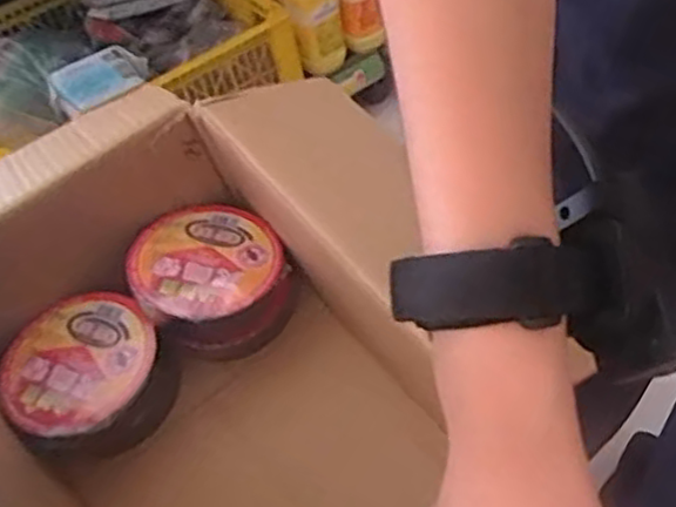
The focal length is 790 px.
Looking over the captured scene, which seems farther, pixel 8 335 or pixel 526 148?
pixel 8 335

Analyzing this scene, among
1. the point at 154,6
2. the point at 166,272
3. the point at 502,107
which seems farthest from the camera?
the point at 154,6

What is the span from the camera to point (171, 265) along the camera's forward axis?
543 millimetres

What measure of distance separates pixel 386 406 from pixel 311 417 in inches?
2.30

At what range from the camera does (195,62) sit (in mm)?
1063

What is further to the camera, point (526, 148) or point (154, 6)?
point (154, 6)

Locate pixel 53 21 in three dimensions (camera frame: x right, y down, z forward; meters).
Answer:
(-0.384, -0.323, 1.189)

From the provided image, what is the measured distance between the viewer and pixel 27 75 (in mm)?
1056

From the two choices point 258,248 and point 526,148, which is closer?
point 526,148

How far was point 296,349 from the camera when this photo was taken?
1.937 feet

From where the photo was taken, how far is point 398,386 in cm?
61.8

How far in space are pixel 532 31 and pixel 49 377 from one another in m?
0.40

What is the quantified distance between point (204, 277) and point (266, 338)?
0.06 m

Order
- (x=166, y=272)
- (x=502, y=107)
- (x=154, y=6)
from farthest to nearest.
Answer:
(x=154, y=6), (x=166, y=272), (x=502, y=107)

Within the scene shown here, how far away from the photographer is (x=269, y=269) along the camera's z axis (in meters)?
0.54

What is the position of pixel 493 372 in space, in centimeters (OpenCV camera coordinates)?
(4.6, 3.5, 23.2)

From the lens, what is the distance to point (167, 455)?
553 millimetres

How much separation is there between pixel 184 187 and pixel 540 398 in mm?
388

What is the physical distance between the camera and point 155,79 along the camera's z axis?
104.1 centimetres

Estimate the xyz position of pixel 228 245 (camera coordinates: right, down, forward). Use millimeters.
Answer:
(-70, -5, 554)

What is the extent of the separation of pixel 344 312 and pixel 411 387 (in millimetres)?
80

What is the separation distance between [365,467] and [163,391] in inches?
6.25

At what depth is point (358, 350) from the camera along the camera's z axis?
611mm
